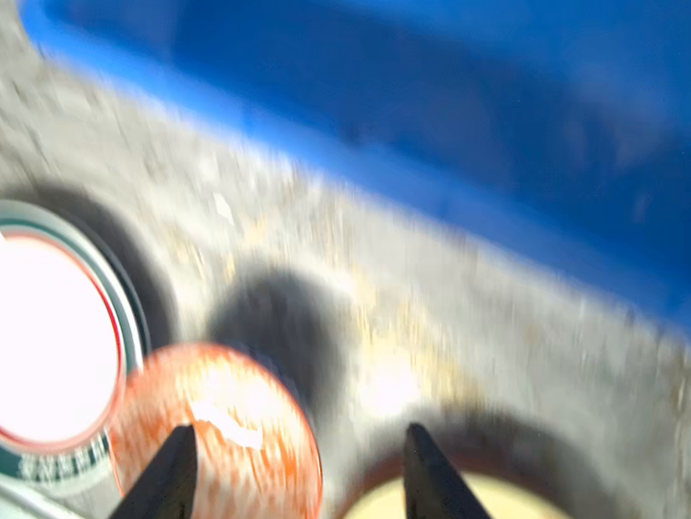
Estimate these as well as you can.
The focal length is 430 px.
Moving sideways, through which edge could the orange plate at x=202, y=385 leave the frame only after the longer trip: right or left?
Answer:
right
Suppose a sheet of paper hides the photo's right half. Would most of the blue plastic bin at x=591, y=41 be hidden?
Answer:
yes
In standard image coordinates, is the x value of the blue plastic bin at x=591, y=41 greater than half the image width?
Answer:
yes
